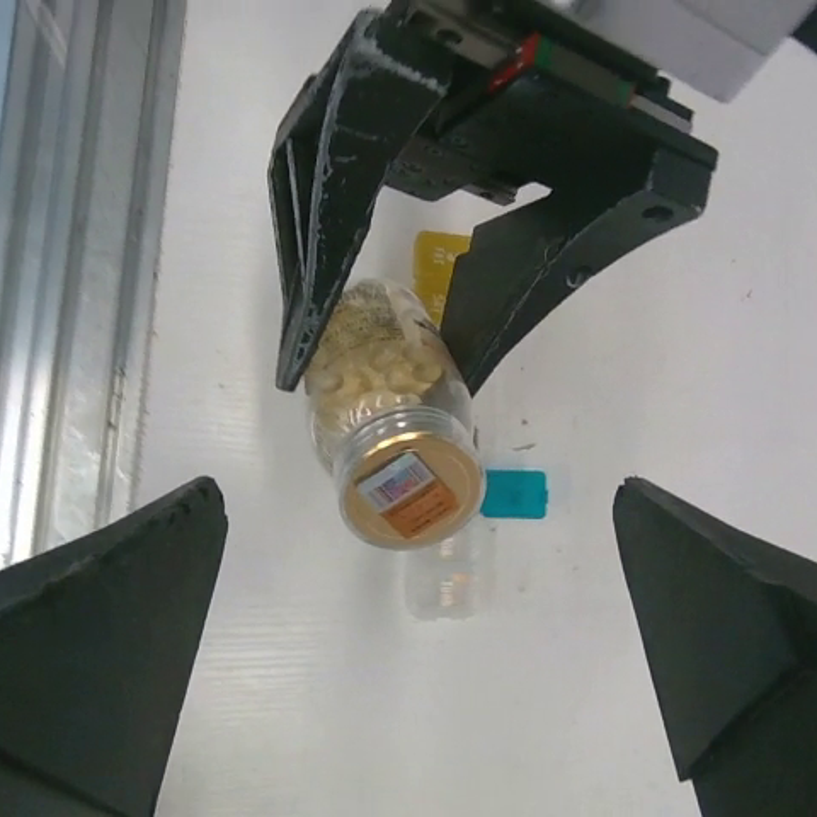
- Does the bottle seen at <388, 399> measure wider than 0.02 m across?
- yes
